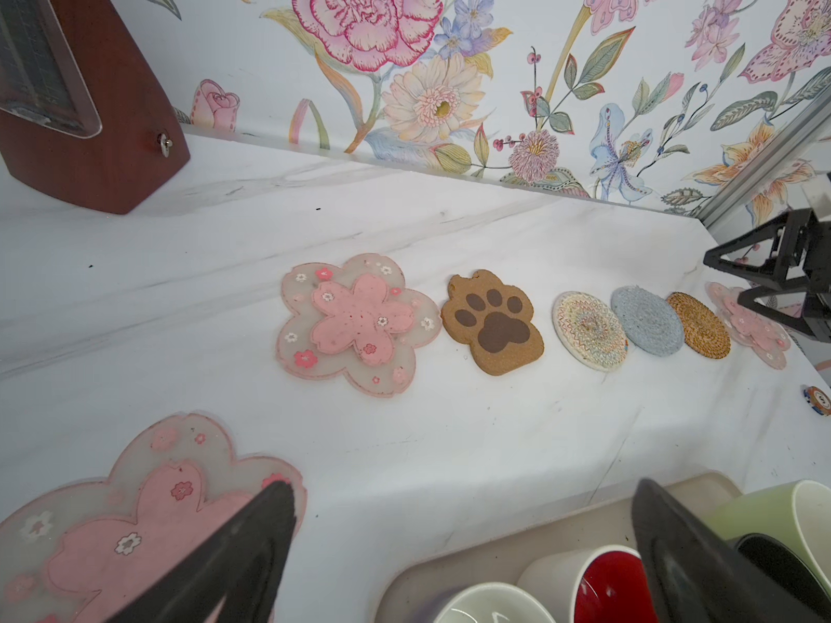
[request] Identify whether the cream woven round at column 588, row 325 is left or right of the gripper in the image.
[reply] right
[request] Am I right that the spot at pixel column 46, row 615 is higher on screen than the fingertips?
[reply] no
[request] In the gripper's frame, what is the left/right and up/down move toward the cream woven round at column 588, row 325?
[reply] right 16.0 cm, then down 13.1 cm
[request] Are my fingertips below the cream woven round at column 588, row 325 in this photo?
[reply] yes
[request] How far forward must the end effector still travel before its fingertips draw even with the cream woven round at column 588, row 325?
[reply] 31.4 cm
